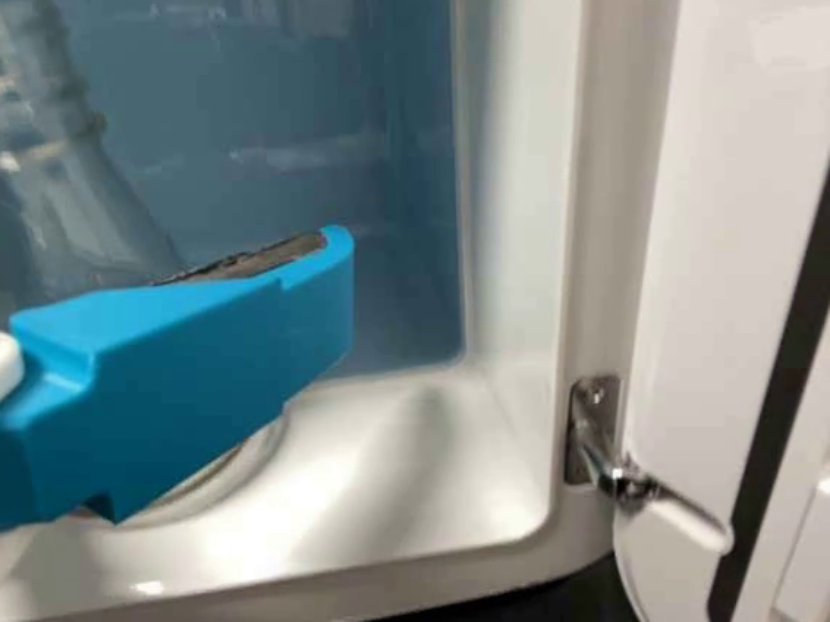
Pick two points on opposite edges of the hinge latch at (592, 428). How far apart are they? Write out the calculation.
Real size ≈ 2.9 cm
Edge pixels: (575, 383), (621, 505)
Size in the image = √((621 - 575)² + (505 - 383)²) = 130 px
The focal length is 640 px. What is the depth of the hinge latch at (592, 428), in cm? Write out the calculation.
Depth = focal length · real size / size in the image = 640 · 2.9 / 130 = 14.3 cm
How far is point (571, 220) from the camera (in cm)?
13.1
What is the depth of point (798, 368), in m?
0.105
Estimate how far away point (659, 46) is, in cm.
11.1
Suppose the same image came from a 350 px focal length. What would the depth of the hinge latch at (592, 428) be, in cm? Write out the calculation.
Depth = focal length · real size / size in the image = 350 · 2.9 / 130 = 7.8 cm
